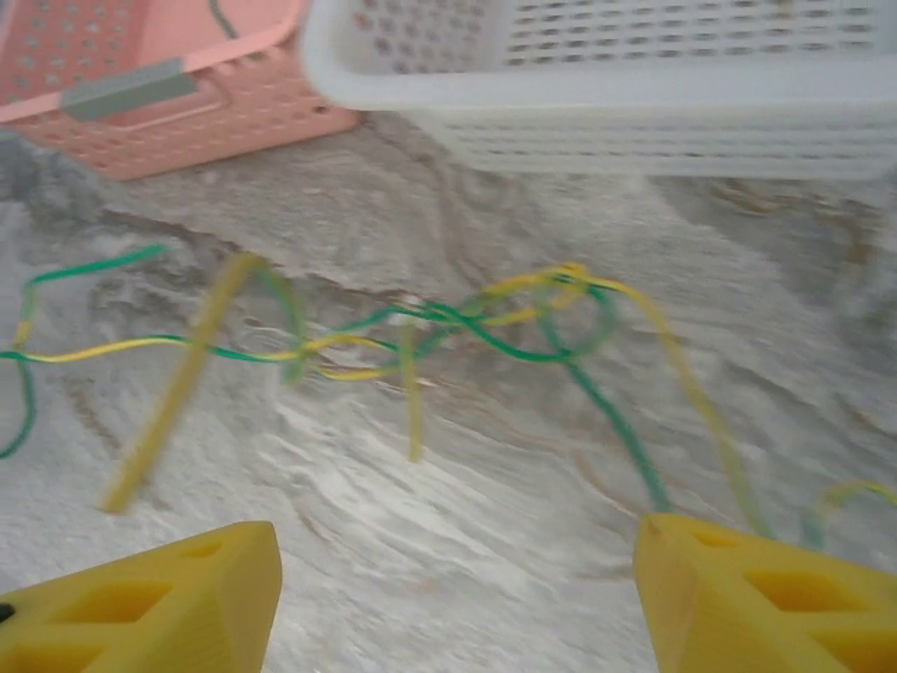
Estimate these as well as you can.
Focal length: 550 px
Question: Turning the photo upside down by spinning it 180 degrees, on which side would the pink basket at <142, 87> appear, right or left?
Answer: right

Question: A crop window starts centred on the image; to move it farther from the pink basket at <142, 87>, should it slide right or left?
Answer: right

